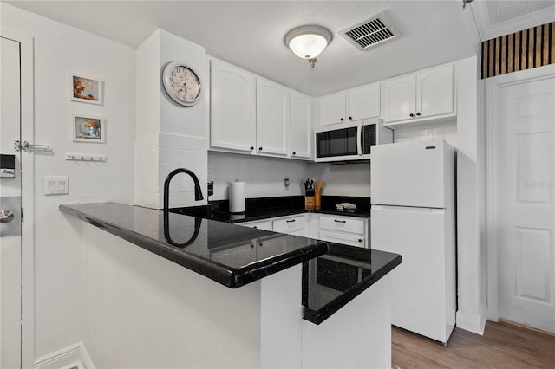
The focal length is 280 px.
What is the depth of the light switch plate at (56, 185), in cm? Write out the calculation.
Edge pixels: (43, 185), (68, 185)
Actual span ~ 16.0 cm
Apparent span = 68 - 43 = 25 px
Distance from the camera = focal length * actual span / apparent span = 280 * 16.0 / 25 = 179.2 cm
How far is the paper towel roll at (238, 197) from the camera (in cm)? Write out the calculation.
Edge pixels: (237, 181), (237, 214)
Actual span ~ 33.7 cm
Apparent span = 214 - 181 = 33 px
Distance from the camera = focal length * actual span / apparent span = 280 * 33.7 / 33 = 285.9 cm
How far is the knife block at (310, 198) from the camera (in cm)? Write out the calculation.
Edge pixels: (309, 189), (309, 211)
Actual span ~ 27.3 cm
Apparent span = 211 - 189 = 22 px
Distance from the camera = focal length * actual span / apparent span = 280 * 27.3 / 22 = 347.5 cm
